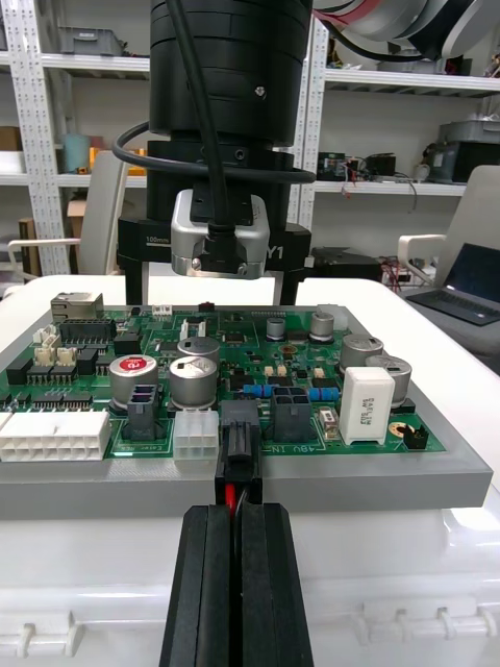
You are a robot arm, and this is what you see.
(1) Range to point (225, 393)?
Solution: Approx. 169mm.
(2) How much distance separates the camera from point (208, 425)?
Solution: Approx. 132mm.
(3) What's the z-distance of point (175, 145) from the camera?
Solution: Approx. 213mm.
(4) Can you estimate how far point (208, 425) is from point (425, 328)?
Solution: Approx. 578mm.
(5) How far is point (54, 272) from where the picture was taken?
Solution: Approx. 2445mm.
(6) How far does point (97, 424) lie from the point of view of this shot?
Solution: Approx. 131mm.
